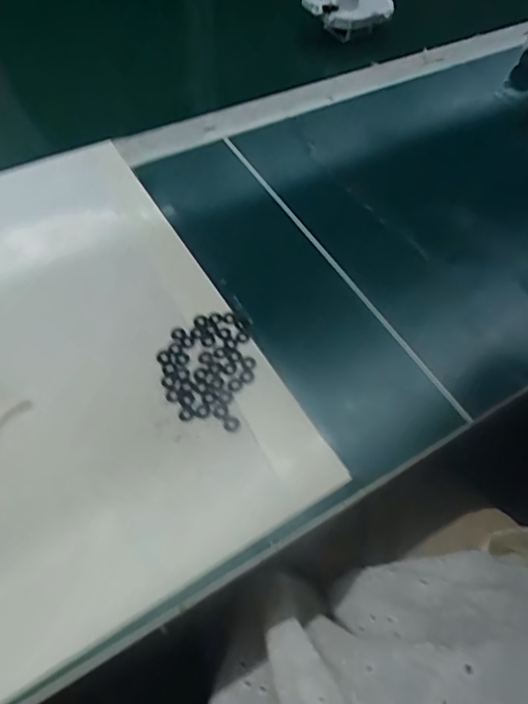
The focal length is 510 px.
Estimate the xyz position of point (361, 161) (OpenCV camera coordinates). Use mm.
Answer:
(94, -183, 486)

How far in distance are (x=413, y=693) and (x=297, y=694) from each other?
9.3 centimetres

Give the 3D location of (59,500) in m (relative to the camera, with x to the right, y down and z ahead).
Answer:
(-0.121, 0.088, 0.303)

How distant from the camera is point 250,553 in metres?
0.29

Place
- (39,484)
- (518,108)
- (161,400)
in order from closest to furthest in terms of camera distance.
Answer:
(39,484), (161,400), (518,108)

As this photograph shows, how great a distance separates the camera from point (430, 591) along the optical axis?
33.0 cm

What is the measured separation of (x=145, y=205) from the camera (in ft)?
1.43

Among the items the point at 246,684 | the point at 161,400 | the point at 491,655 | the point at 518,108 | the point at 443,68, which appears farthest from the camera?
the point at 443,68

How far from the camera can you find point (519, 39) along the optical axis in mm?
620

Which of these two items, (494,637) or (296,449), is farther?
(296,449)

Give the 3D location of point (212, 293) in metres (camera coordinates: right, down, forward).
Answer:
(-0.039, -0.045, 0.387)

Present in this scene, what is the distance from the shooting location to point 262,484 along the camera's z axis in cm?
31.9

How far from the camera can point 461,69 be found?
58.3cm

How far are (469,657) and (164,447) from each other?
19.9cm

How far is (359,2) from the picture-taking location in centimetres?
55.3

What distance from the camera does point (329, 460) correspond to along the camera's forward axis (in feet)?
1.07

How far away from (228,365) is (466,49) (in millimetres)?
530

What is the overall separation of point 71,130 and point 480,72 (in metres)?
0.88

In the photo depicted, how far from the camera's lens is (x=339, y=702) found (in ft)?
1.01

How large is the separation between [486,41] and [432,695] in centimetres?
66.8

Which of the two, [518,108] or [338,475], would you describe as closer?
[338,475]

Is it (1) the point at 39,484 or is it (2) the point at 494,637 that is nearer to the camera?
(2) the point at 494,637
